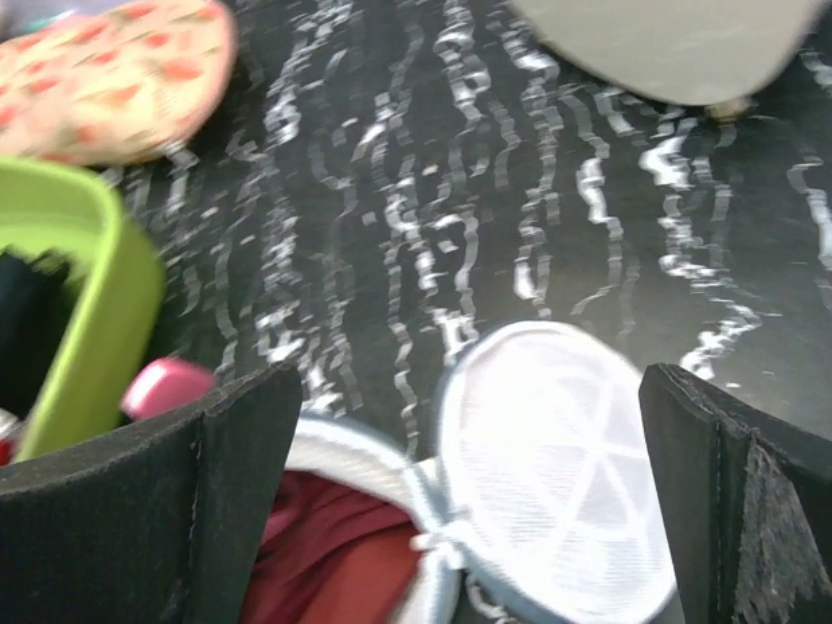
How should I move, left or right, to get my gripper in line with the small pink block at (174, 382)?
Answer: Left.
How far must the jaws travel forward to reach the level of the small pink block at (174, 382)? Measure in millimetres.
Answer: 126 millimetres.
